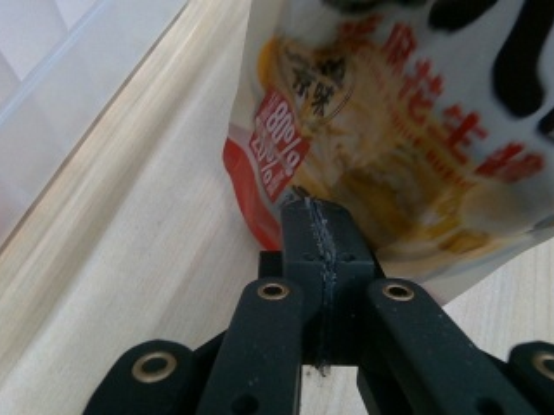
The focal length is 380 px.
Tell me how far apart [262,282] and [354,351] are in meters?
0.03

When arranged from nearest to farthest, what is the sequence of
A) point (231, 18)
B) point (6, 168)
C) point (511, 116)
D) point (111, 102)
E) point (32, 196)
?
point (511, 116), point (6, 168), point (32, 196), point (111, 102), point (231, 18)

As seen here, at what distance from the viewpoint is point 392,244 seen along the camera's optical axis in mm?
87

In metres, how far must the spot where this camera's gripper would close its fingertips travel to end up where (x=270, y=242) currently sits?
0.02

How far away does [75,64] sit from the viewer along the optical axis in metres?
0.13

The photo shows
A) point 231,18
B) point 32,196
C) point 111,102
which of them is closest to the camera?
point 32,196

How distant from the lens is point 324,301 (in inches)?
2.97

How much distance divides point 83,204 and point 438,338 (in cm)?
14.1

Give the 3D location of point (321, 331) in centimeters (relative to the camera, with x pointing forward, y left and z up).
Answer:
(7.7, -0.9, -2.5)

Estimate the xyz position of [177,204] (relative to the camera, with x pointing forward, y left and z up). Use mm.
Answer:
(157, 42, 1)

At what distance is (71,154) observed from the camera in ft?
0.53

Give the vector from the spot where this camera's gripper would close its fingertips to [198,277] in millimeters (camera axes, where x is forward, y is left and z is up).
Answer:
(32, 41, -20)

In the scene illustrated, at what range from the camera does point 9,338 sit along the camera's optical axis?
5.05 inches

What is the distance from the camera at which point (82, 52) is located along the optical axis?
13.0 centimetres

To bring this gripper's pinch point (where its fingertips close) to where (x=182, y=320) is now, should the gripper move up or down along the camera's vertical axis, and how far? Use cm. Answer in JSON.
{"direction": "down", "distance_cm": 3.4}

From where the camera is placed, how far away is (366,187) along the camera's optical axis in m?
0.09

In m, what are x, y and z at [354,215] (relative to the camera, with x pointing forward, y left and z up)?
(0.092, -0.019, -0.002)

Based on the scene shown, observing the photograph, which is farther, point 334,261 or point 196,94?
point 196,94

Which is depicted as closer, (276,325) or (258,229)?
(276,325)

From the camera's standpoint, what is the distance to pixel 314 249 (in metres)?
0.08

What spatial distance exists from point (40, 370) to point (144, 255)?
5.0 cm

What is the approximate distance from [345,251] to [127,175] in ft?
0.38

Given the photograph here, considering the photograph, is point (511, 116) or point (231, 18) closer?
point (511, 116)

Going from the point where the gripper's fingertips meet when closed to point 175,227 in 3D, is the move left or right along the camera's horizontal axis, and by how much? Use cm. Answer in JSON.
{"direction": "left", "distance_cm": 5.1}

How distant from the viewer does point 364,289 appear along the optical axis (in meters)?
0.07

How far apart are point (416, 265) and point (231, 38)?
0.17 metres

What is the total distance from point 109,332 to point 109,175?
6.4cm
